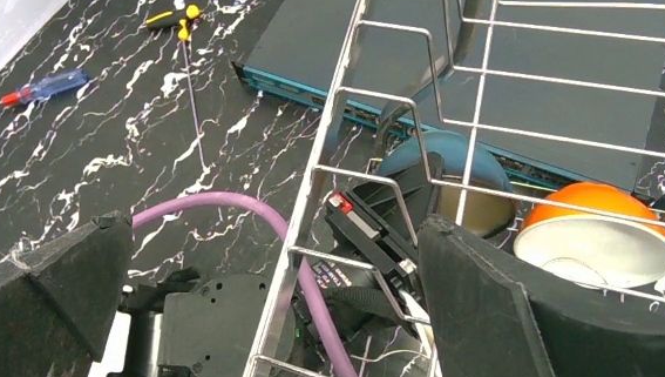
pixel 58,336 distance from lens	10.1cm
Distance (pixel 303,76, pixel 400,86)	11.5cm
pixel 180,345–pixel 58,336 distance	15.0cm
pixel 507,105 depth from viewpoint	56.0cm
